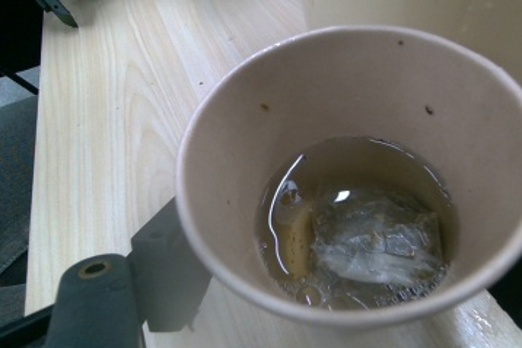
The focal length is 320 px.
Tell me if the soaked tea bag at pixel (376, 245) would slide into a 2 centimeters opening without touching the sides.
no

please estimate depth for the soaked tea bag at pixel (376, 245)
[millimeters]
85 millimeters

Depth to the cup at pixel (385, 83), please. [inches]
3.0 inches

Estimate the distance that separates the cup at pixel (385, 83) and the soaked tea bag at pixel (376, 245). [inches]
1.7 inches

